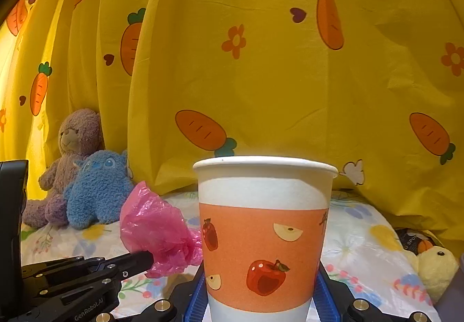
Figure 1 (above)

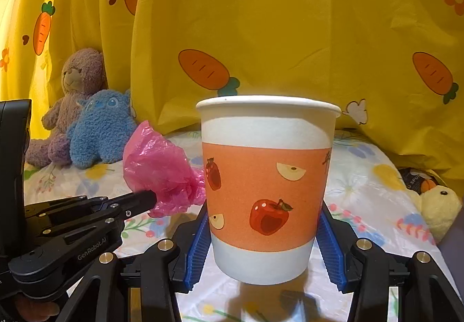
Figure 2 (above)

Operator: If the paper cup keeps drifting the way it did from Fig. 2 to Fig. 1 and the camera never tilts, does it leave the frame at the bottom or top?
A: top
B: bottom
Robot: B
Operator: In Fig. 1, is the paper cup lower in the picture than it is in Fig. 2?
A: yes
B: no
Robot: A
